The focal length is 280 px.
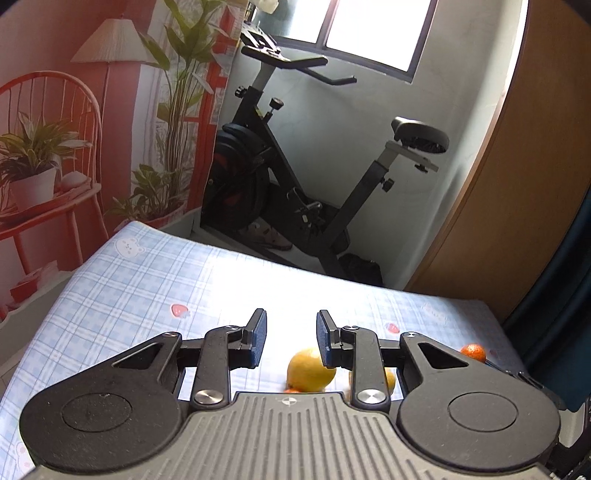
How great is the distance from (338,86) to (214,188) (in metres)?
0.73

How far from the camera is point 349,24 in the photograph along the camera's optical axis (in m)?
1.03

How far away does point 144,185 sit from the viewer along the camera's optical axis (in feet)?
2.63

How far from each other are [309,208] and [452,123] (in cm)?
75.0

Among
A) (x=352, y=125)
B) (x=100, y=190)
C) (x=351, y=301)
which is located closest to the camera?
(x=351, y=301)

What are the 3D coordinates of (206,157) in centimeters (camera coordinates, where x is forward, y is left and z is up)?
(100.8, 32.3, 34.9)

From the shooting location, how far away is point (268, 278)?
0.46 meters

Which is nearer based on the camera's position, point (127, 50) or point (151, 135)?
point (127, 50)

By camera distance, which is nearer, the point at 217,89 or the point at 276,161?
the point at 217,89

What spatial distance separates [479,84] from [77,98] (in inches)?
52.00

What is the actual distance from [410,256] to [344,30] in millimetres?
1164

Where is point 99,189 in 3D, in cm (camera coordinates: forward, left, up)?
(64.6, 54.7, 16.4)

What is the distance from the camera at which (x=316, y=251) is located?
1.13 m

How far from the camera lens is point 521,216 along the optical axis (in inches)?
18.59

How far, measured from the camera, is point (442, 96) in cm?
89.6

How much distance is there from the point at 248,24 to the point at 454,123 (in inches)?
37.83

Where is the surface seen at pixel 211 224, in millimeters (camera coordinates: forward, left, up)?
(1278, 367, 105)

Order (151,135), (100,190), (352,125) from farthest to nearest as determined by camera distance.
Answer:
1. (352,125)
2. (151,135)
3. (100,190)

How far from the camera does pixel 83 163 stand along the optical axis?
553mm

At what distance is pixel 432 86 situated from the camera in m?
0.90

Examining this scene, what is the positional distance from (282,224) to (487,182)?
2.710 ft

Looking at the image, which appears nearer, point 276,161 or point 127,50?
point 127,50

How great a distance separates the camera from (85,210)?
0.62m
